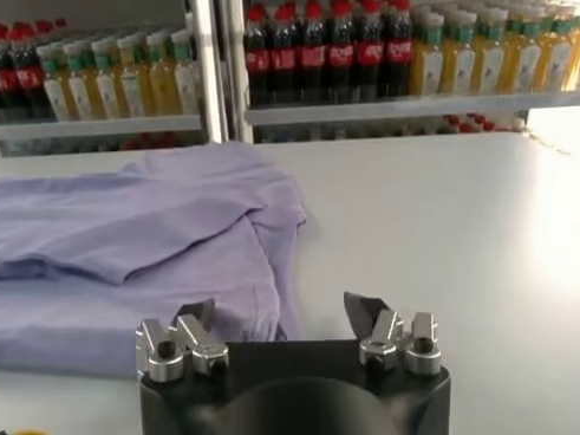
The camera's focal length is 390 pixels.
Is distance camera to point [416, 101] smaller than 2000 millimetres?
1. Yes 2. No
1.
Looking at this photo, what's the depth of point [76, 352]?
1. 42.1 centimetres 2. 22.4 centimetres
2.
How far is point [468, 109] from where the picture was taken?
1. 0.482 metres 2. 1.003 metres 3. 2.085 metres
2.
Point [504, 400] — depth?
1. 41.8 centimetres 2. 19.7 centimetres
2.
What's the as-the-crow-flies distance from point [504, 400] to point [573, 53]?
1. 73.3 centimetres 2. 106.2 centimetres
2.
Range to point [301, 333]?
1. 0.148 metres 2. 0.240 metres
2.
